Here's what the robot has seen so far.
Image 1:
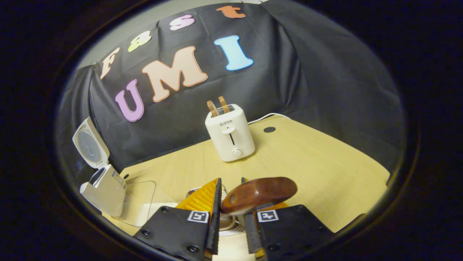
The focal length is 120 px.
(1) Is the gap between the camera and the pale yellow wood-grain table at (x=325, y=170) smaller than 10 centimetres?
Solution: no
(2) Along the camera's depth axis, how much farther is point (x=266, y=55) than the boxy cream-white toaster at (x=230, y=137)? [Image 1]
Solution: 19.7 centimetres
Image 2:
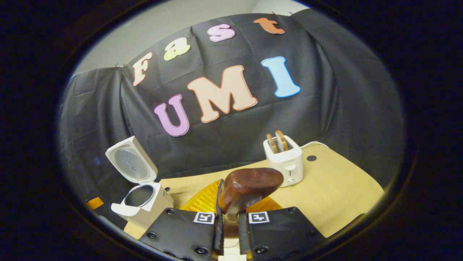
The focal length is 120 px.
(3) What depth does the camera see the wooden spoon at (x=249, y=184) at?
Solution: 6.0 centimetres
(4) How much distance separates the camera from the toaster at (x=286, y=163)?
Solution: 34.3 centimetres
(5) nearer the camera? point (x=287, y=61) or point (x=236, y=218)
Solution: point (x=236, y=218)
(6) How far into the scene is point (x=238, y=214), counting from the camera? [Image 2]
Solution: 7.2 centimetres
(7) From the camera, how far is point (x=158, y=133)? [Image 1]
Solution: 64.4 centimetres
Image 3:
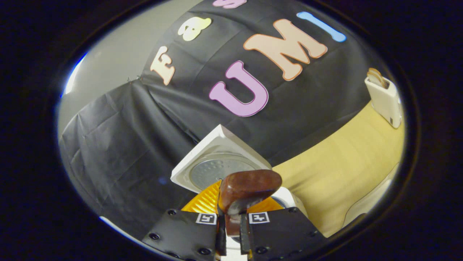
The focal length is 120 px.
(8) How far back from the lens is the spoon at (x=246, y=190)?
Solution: 5.8 centimetres
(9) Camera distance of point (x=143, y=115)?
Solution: 67.9 centimetres
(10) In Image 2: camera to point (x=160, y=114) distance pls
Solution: 69.5 centimetres
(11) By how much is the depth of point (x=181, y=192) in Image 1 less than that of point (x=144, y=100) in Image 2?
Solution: 35.5 centimetres
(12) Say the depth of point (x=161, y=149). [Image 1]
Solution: 68.1 centimetres
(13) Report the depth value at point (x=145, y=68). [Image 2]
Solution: 57.4 centimetres
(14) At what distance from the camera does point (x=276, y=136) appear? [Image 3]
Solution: 60.0 centimetres
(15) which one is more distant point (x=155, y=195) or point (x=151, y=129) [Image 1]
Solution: point (x=151, y=129)
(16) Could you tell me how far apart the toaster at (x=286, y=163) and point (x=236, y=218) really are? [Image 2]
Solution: 32.3 centimetres
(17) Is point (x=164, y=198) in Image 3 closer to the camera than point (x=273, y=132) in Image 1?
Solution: no
